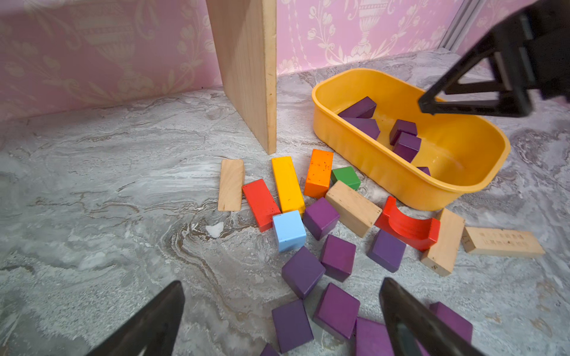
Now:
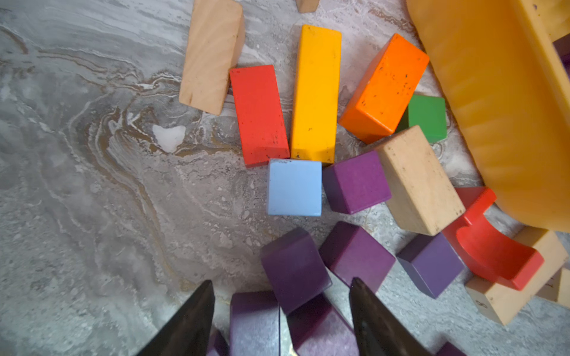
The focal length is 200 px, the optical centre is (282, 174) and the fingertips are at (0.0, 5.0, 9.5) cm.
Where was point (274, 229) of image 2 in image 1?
[286, 262]
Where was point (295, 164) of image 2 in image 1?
[285, 214]
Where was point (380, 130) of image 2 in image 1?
[322, 188]
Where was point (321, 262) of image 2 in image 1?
[316, 260]
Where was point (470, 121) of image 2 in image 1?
[368, 170]
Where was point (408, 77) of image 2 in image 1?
[326, 162]
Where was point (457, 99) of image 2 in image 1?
[357, 163]
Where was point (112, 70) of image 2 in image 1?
[181, 206]
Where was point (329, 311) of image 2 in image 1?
[330, 285]
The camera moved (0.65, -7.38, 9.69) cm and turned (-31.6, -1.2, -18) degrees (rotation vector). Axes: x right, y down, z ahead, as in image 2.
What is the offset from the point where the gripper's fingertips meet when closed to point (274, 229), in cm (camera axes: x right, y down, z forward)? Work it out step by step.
In image 1: (286, 262)
Lens distortion: small
Corrected for the turn = (286, 262) rotated by (31.6, 1.2, 18) degrees = (281, 146)
Disparity in y = 146 - 229 = -83 px
Pixels from centre = 146 - 174 = -28 px
Depth = (focal length * move down - pixels from centre * move ahead) / disparity = (200 * (-7.38) - (-28) * 9.69) / (-83) = (-1476 - (-271.32)) / (-83) = -1204.68 / (-83) = 14.5 cm
Right of the camera: about -0.6 cm
Down from the camera: about 3.7 cm
Offset = (right, down, depth) - fingertips = (-0.6, 3.7, 14.5) - (0.0, 5.0, 9.5) = (-0.6, -1.3, 5.0) cm
Would the fingertips close on that exact spot? no
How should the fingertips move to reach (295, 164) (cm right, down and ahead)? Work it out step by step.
In image 1: (285, 214)
Lens distortion: small, but non-square pixels can throw off triangulation
Estimated depth: about 11.3 cm
Right of the camera = (x - centre x) * depth / focal length = (295 - 282) * 11.3 / 200 = 0.7 cm
Down from the camera = (y - centre y) * depth / focal length = (164 - 174) * 11.3 / 200 = -0.6 cm
Offset = (right, down, depth) - fingertips = (0.7, -0.6, 11.3) - (0.0, 5.0, 9.5) = (0.7, -5.6, 1.8) cm
Would the fingertips close on that exact spot? no
